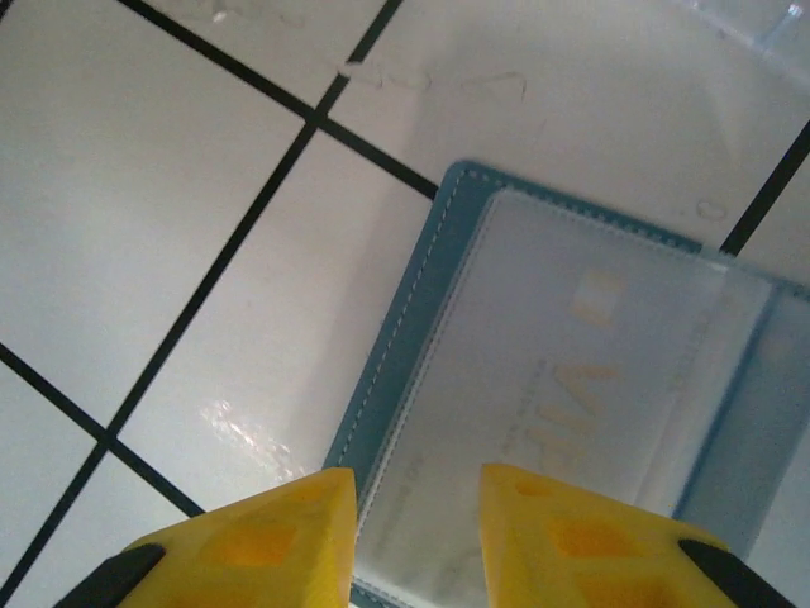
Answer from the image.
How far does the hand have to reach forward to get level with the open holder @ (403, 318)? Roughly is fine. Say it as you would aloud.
four centimetres
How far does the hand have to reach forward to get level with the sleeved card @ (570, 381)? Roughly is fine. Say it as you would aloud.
two centimetres
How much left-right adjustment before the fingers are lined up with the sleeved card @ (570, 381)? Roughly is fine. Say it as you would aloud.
right by three centimetres
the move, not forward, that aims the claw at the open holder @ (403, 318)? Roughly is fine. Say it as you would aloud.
left by zero centimetres, up by two centimetres
